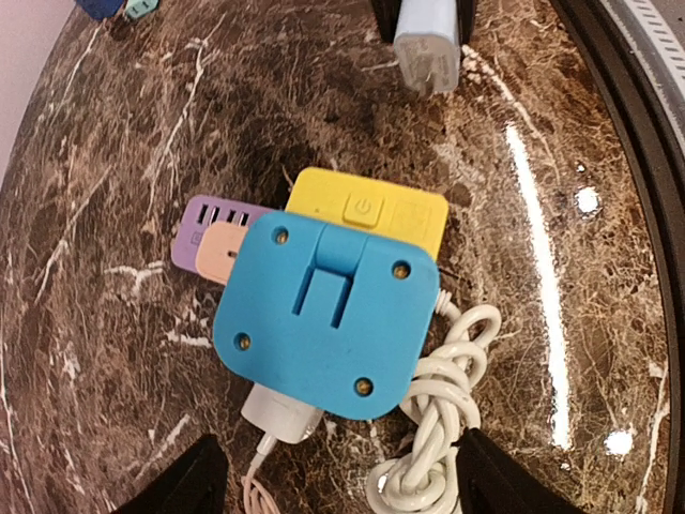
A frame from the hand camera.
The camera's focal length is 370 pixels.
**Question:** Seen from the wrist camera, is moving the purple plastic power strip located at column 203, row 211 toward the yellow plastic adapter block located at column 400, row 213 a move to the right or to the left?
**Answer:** Right

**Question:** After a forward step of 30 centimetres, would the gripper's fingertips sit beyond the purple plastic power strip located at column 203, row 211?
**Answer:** Yes

